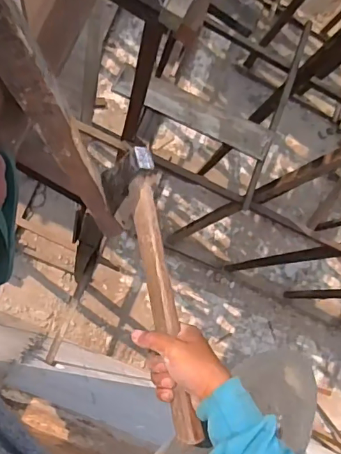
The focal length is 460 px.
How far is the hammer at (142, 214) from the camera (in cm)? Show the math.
Opposite edges: (129, 150), (183, 444)
Physical size across the line of sight ~ 34.5 cm
Size in pixels = sqrt((183 - 129)**2 + (444 - 150)**2) = 299 px
Distance from the camera = focal length * physical size / size in pixels = 460 * 34.5 / 299 = 53.1 cm
